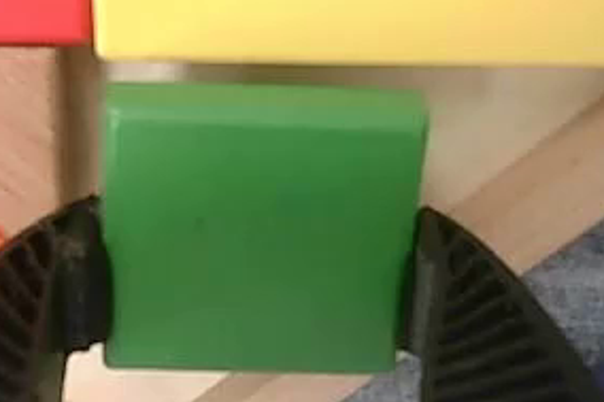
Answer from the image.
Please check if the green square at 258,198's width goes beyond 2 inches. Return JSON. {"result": false}
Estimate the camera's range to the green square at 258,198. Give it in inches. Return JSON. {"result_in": 4}
